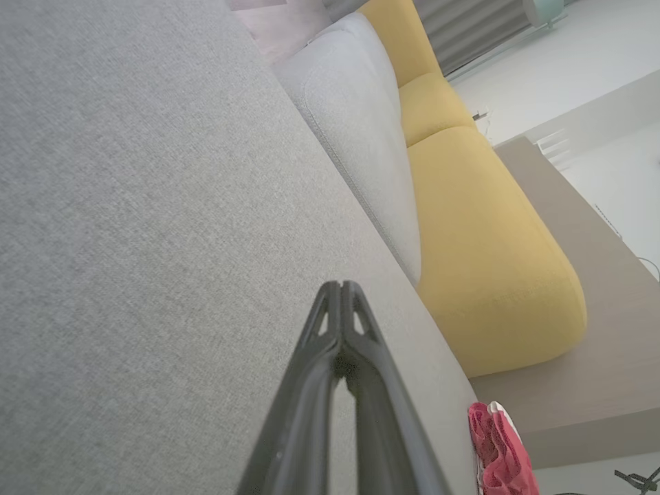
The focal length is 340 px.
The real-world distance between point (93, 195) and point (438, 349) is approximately 516 millimetres.
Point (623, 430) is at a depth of 748 millimetres.
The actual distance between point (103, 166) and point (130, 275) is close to 57 millimetres.
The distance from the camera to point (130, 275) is 162 millimetres.
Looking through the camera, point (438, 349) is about 540 millimetres away.
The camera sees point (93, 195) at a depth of 159 millimetres.
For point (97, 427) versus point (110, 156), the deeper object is point (110, 156).
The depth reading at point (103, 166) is 169 millimetres.
